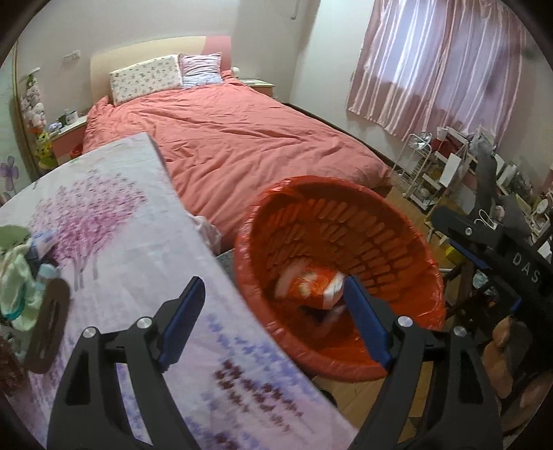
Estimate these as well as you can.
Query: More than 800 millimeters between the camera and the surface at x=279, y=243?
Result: No
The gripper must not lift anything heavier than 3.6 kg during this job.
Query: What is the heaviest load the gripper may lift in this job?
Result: The gripper may lift at most 3.6 kg.
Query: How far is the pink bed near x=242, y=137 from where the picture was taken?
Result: The pink bed near x=242, y=137 sits 925 millimeters from the camera.
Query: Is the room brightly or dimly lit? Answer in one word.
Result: Brightly
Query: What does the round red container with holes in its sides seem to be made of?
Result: Plastic
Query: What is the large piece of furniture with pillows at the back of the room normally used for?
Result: Sleeping or resting
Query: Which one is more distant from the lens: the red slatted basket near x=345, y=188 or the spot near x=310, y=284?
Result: Between the red slatted basket near x=345, y=188 and the spot near x=310, y=284, the greater distance from the camera belongs to the red slatted basket.
